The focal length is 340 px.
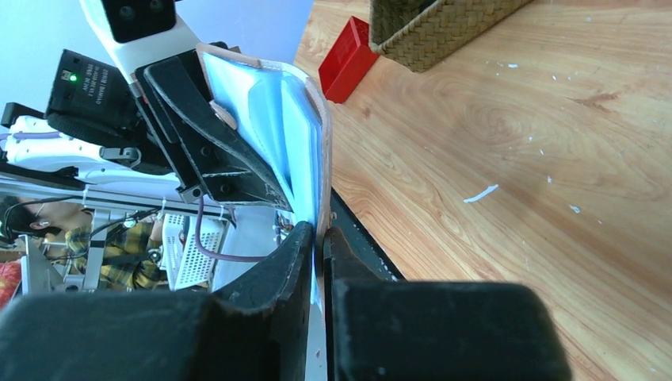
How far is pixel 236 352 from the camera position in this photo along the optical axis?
1.82 inches

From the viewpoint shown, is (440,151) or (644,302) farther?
(440,151)

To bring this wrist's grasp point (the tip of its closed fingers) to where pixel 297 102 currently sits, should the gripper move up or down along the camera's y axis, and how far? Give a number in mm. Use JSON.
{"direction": "up", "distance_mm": 56}

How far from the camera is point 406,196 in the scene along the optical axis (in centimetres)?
35.3

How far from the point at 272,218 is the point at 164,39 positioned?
1.582 ft

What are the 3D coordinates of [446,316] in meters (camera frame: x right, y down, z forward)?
(0.011, 0.012, 0.032)

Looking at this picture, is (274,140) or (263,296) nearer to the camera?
(263,296)

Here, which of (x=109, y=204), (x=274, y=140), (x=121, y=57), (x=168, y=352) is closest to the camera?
(x=168, y=352)

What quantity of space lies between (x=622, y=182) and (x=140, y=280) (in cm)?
174.2

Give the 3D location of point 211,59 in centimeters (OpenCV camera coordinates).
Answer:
(-6.5, -6.9, 18.2)

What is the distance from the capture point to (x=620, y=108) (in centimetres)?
20.4

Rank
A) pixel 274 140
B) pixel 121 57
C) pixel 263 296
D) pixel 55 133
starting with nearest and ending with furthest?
pixel 263 296
pixel 274 140
pixel 121 57
pixel 55 133

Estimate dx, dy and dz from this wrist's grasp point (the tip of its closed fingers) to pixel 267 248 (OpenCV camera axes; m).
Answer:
(-0.121, 0.098, 0.516)

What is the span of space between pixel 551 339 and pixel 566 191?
0.766 feet

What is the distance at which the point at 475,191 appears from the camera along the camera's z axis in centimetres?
28.3

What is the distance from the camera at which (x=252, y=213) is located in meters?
0.779

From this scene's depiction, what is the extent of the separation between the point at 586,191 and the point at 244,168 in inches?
8.51

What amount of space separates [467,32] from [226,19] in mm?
550

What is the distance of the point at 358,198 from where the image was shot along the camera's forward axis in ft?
1.400

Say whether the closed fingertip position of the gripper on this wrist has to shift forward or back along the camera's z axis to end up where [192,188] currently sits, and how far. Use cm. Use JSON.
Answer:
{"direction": "forward", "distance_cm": 9.7}

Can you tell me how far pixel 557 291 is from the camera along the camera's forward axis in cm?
21.8

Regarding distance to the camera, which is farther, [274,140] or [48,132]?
[48,132]

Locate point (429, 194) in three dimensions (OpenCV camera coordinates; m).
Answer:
(0.093, 0.006, 0.326)

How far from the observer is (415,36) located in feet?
1.000

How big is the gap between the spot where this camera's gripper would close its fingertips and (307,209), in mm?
11

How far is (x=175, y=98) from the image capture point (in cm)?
19.8
